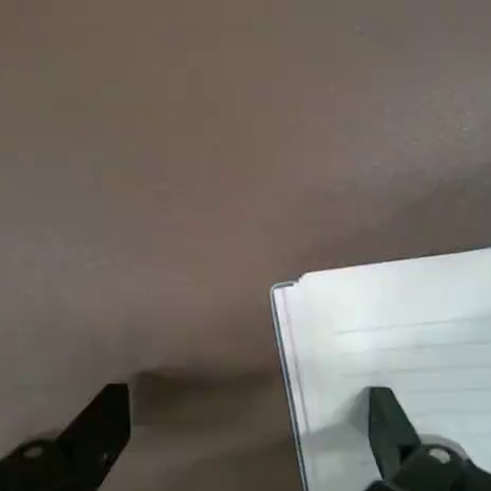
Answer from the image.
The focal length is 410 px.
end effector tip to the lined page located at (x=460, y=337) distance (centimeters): 7.8
